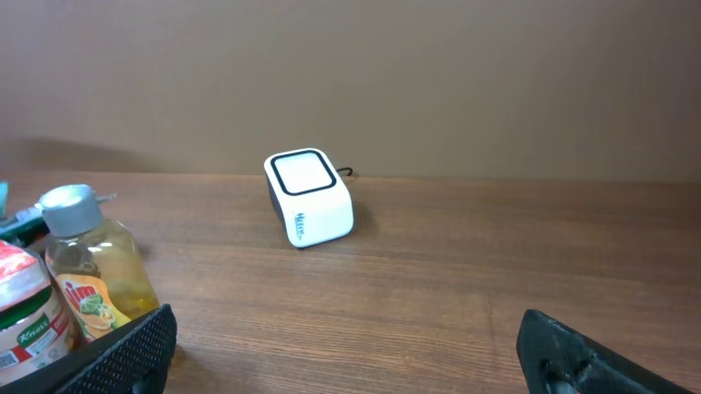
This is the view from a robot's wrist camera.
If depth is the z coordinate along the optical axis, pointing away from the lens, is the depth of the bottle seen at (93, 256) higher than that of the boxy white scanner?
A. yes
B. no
B.
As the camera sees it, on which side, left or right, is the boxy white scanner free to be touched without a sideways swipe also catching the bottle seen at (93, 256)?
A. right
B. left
A.
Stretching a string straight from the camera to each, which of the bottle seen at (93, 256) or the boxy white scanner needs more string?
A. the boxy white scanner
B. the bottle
A.
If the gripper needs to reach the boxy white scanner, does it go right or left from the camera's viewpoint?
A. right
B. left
B.
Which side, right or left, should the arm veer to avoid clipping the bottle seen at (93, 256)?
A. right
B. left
A.
